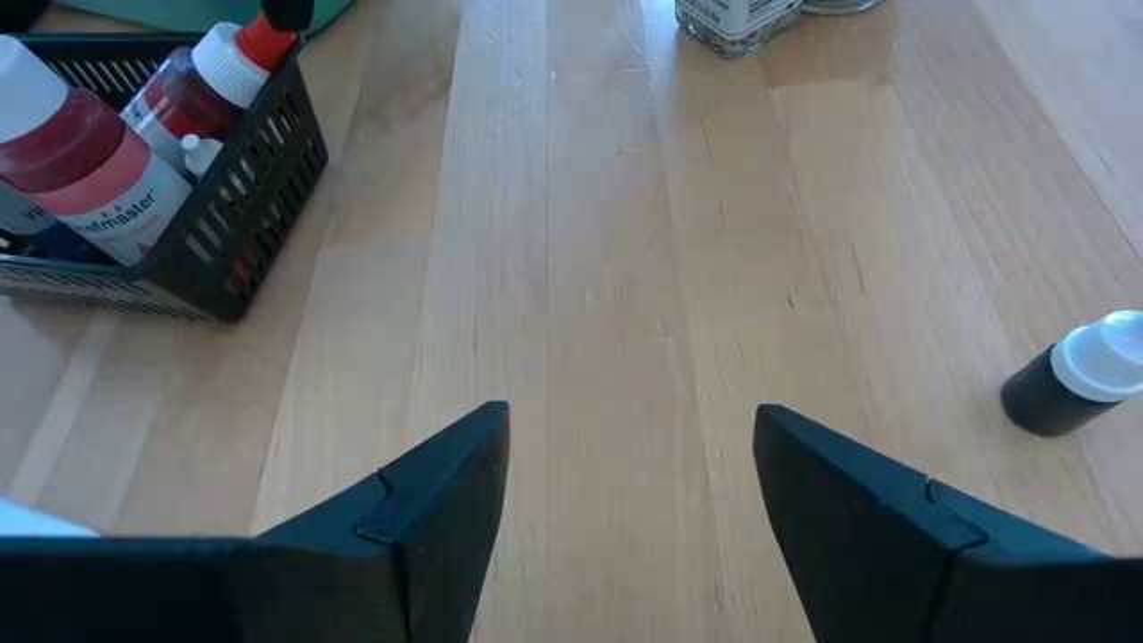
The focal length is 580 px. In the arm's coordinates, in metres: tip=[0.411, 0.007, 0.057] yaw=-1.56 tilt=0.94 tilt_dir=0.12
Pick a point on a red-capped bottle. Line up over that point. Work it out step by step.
Red-capped bottle: at (191, 100)
Where the gripper would land: (645, 519)
Gap right in the picture ≈ -0.150 m
Gap up in the picture ≈ 0.135 m
Picture right, in the arm's axes = (cos(yaw), sin(yaw)) = (cos(-1.56), sin(-1.56)) = (0.011, -1.000)
Picture up, in the arm's axes = (-sin(yaw), cos(yaw)) = (1.000, 0.011)
Move = gap right × picture right + gap up × picture up = -0.150 × (0.011, -1.000) + 0.135 × (1.000, 0.011) = (0.133, 0.151) m
New position = tip + move = (0.411, 0.007) + (0.133, 0.151) = (0.544, 0.158) m
Length of the move = √(0.133² + 0.151²) = 0.201 m
Already lined up (within 0.02 m)? 0.201 ≥ 0.02, so no
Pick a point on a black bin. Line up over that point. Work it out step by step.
Black bin: at (197, 279)
Where the gripper would land: (645, 519)
Gap right in the picture ≈ -0.143 m
Gap up in the picture ≈ 0.074 m
Picture right, in the arm's axes = (cos(yaw), sin(yaw)) = (cos(-1.56), sin(-1.56)) = (0.011, -1.000)
Picture up, in the arm's axes = (-sin(yaw), cos(yaw)) = (1.000, 0.011)
Move = gap right × picture right + gap up × picture up = -0.143 × (0.011, -1.000) + 0.074 × (1.000, 0.011) = (0.072, 0.144) m
New position = tip + move = (0.411, 0.007) + (0.072, 0.144) = (0.483, 0.151) m
Length of the move = √(0.072² + 0.144²) = 0.161 m
Already lined up (within 0.02 m)? 0.161 ≥ 0.02, so no
